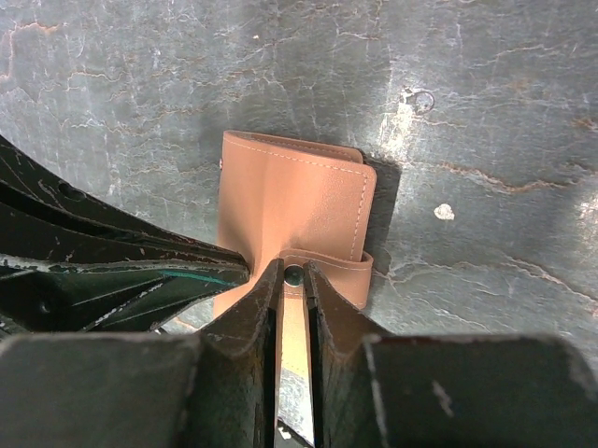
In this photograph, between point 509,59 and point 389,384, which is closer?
point 389,384

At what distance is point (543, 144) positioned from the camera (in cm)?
11.5

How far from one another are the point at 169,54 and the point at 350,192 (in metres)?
0.133

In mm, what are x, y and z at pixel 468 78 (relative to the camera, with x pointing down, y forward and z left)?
(-49, 122, -58)

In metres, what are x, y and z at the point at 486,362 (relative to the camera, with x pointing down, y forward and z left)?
(0.012, 0.033, -0.017)

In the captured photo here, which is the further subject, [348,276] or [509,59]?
[348,276]

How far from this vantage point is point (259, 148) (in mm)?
158

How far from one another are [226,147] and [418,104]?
8.7cm

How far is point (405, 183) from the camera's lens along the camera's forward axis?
142 millimetres

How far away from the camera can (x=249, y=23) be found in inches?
6.52

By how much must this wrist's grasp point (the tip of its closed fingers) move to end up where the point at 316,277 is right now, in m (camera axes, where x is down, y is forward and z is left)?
(0.000, -0.027, -0.008)

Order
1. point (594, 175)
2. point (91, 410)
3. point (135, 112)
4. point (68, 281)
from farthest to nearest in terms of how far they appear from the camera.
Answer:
point (135, 112) → point (68, 281) → point (594, 175) → point (91, 410)

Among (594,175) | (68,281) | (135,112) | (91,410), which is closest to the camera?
(91,410)

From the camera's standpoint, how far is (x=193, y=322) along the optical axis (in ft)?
0.797

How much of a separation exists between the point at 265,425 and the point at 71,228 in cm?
10.1

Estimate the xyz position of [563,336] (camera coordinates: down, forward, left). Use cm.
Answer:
(3.8, 12.3, -9.1)

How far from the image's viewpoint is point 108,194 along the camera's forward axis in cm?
26.5

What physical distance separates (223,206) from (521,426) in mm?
166

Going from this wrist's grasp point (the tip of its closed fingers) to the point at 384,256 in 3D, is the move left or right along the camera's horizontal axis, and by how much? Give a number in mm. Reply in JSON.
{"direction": "right", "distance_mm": 39}

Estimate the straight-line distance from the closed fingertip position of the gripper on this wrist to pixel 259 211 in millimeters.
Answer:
32

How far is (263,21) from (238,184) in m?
0.073

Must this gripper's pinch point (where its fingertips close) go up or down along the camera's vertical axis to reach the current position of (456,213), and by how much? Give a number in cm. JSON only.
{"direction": "up", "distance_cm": 2.2}

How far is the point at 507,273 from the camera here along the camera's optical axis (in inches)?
5.07

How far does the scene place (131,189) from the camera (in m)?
0.247

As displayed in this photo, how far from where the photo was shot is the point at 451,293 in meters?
0.141

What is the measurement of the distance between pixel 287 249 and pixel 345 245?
26 mm

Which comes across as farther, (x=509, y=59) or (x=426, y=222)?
(x=426, y=222)
